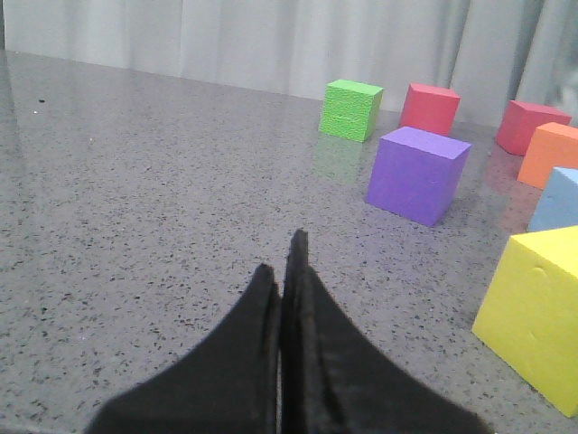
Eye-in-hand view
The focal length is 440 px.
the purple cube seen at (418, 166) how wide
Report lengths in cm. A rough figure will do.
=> 7 cm
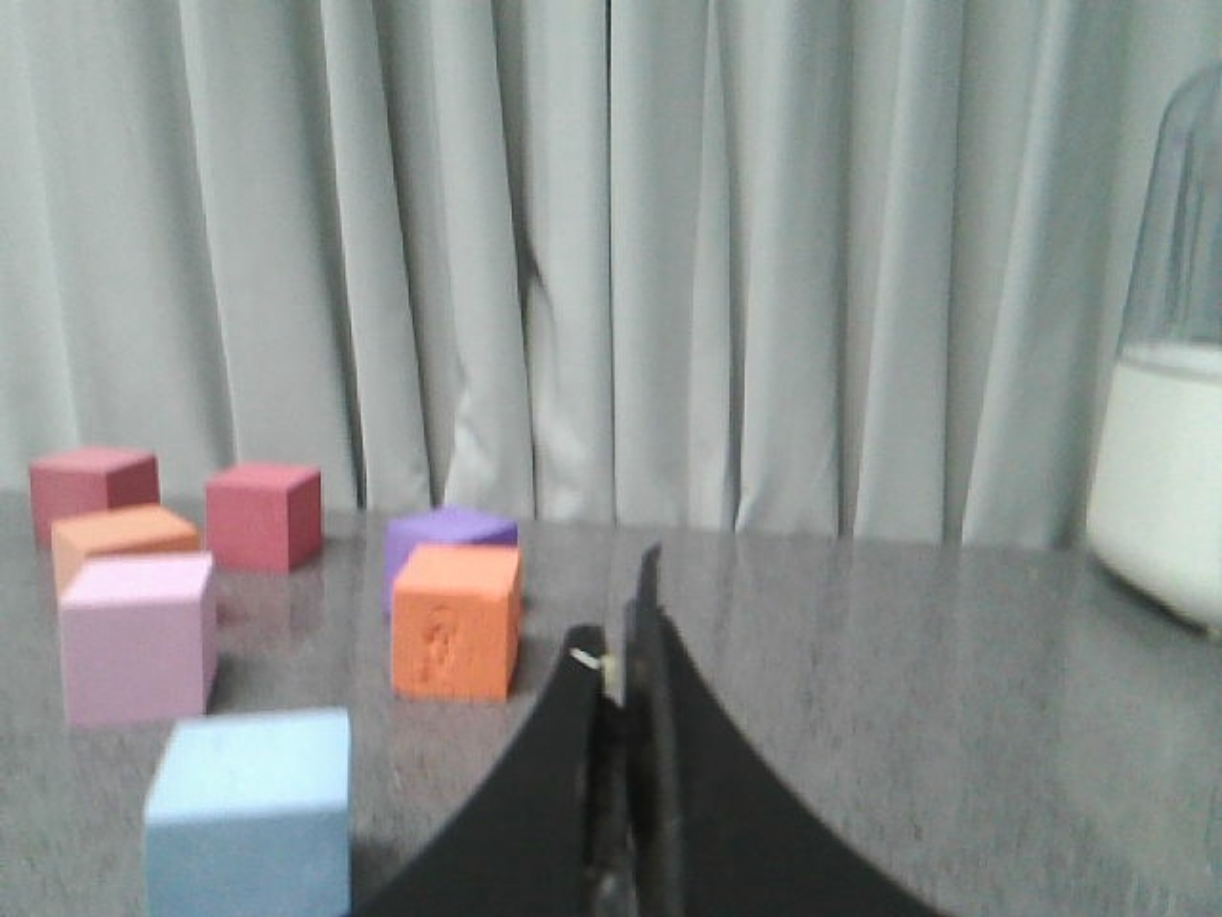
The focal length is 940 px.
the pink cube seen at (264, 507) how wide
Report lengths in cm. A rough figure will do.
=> 8 cm
